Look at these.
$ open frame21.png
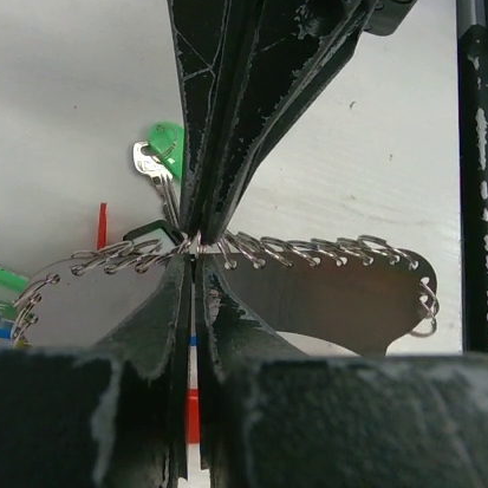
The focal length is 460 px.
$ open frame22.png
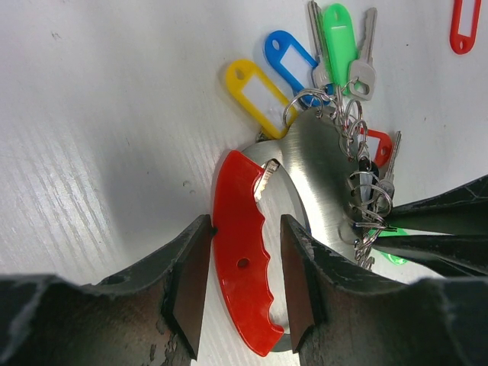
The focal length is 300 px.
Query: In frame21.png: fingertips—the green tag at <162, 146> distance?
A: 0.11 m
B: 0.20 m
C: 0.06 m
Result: A
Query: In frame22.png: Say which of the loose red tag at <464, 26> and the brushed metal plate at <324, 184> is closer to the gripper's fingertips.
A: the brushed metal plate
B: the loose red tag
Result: A
